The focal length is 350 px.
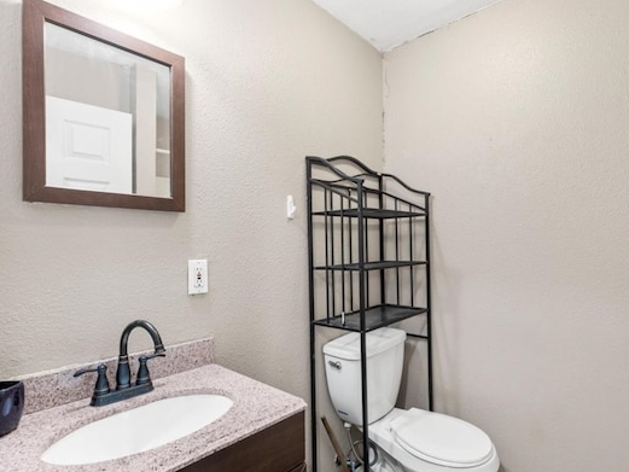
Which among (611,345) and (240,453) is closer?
(240,453)

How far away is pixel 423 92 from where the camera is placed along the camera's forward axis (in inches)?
76.8

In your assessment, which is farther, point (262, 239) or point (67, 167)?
point (262, 239)

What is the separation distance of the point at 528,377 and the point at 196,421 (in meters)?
1.45

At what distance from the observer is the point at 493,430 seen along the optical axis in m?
1.69

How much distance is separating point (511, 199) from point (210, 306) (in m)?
1.43

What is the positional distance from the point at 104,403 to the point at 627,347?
186 centimetres

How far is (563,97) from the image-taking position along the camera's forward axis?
1528 millimetres

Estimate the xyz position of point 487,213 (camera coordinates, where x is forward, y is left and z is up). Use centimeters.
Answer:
(172, -86, 11)

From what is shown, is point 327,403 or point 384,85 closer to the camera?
point 327,403

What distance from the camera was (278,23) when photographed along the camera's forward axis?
1.55 metres

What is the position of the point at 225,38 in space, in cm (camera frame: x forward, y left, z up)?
(135, 34, 75)

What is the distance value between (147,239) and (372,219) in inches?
49.8

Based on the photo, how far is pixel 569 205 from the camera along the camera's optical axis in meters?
1.51

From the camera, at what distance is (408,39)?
6.58 ft

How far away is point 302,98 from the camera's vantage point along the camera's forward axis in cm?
165

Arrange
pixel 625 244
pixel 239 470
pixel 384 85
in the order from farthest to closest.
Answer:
pixel 384 85 → pixel 625 244 → pixel 239 470

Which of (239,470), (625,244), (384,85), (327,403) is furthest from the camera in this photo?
(384,85)

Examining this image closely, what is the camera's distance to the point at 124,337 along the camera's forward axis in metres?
1.01

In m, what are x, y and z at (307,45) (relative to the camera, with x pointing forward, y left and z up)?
(1.68, 0.03, 0.90)

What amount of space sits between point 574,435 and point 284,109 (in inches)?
74.5

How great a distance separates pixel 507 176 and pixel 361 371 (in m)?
1.14

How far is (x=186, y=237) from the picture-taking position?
1.21 m
